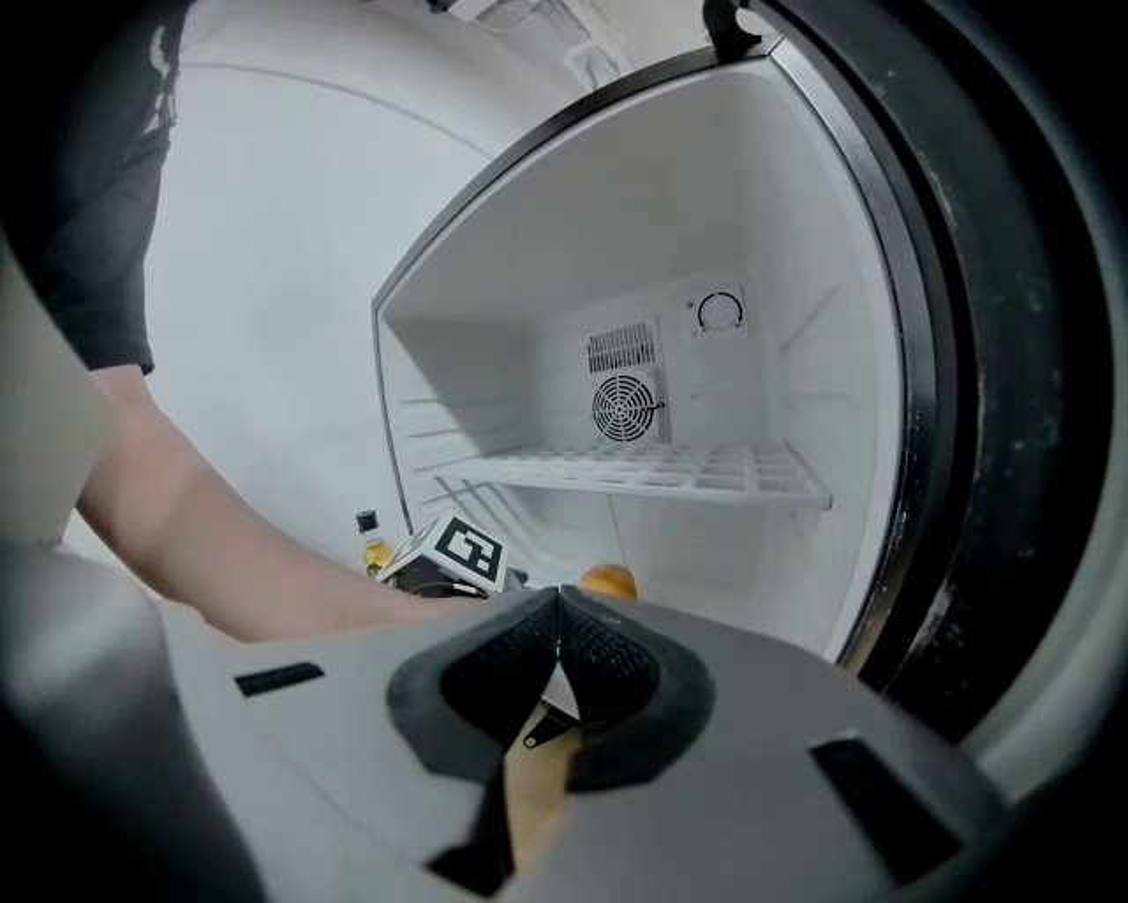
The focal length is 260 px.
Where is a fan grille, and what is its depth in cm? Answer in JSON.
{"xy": [621, 410], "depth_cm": 29.9}
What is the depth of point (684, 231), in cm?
15.9
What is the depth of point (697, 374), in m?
0.25
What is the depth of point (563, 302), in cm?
28.5
